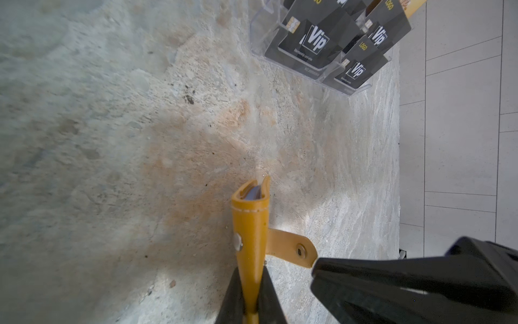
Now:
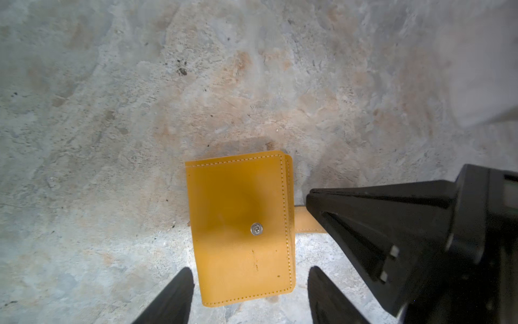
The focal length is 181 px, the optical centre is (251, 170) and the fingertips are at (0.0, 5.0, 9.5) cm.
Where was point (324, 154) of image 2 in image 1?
[290, 198]
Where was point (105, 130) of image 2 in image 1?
[53, 149]
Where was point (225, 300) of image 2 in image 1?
out of view
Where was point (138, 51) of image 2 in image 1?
[138, 56]
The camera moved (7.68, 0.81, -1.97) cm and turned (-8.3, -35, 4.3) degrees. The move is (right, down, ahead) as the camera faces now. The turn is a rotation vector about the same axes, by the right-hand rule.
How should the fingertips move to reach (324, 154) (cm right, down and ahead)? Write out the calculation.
In image 1: (290, 198)
Lens distortion: small
With the camera's turn undone = (290, 198) rotated by (8.3, 35, -4.3) degrees = (447, 167)
Shift in x = 447 − 324 = 123 px
Pixels from centre = 447 − 251 = 196 px
Depth = (focal length × move right − pixels from centre × move ahead) / shift = (181 × 7.68 − 196 × (-1.97)) / 123 = (1390.08 − (-386.12)) / 123 = 1776.2 / 123 = 14.4 cm
Right of the camera = (x − centre x) × depth / focal length = (324 − 251) × 14.4 / 181 = 5.8 cm
Down from the camera = (y − centre y) × depth / focal length = (154 − 170) × 14.4 / 181 = -1.3 cm
Offset = (right, down, depth) − fingertips = (5.8, -1.3, 14.4) − (0.0, 5.0, 9.5) = (5.8, -6.3, 4.9) cm
Would closing now pinch that exact spot? no
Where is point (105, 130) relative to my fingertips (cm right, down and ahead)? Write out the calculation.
In image 1: (53, 149)
Lens distortion: small
With the camera's turn undone = (53, 149) rotated by (8.3, 35, -4.3) degrees = (208, 139)
Shift in x = 208 − 105 = 103 px
Pixels from centre = 208 − 251 = -43 px
Depth = (focal length × move right − pixels from centre × move ahead) / shift = (181 × 7.68 − (-43) × (-1.97)) / 103 = (1390.08 − 84.71) / 103 = 1305.37 / 103 = 12.7 cm
Right of the camera ≈ -10.2 cm
Down from the camera ≈ -2.6 cm
Offset = (right, down, depth) − fingertips = (-10.2, -2.6, 12.7) − (0.0, 5.0, 9.5) = (-10.2, -7.6, 3.2) cm
Would closing now pinch that exact spot? no
